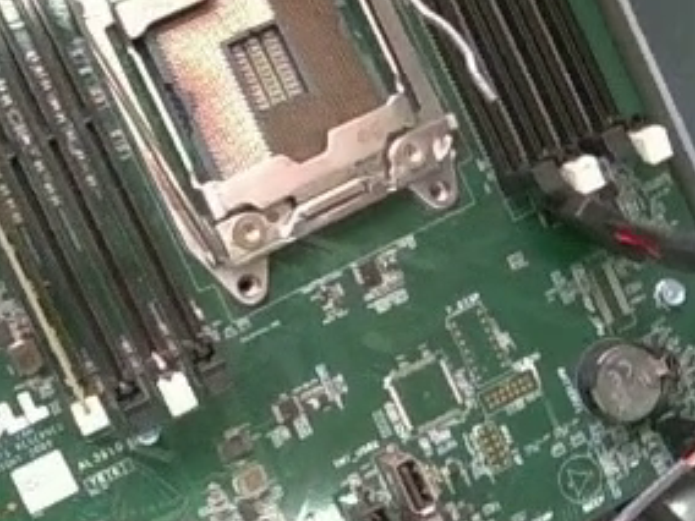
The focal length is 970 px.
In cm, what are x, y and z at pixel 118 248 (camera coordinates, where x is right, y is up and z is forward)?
(-5.6, 0.3, 23.2)

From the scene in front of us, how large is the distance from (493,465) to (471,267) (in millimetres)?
52

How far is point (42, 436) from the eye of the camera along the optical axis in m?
0.227

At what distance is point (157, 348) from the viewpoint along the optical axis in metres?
0.230

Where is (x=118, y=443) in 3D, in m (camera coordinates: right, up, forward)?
(-0.056, -0.045, 0.232)

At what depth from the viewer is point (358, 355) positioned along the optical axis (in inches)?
9.86

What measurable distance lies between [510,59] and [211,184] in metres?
0.086

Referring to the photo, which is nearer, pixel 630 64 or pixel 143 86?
pixel 143 86

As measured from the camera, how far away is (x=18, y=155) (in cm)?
22.3

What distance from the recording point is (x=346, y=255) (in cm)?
25.1

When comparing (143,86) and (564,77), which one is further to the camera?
(564,77)

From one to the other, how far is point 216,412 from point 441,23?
10.9 cm

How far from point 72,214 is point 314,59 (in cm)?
7.3

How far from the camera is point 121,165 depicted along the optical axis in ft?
0.757

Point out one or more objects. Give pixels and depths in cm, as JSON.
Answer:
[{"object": "empty processor socket", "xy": [265, 72], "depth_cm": 24.5}, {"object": "green motherboard", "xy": [485, 368], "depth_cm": 26.1}]

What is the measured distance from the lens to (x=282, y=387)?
245 millimetres

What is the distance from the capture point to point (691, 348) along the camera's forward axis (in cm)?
27.9

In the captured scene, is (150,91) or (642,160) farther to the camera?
(642,160)
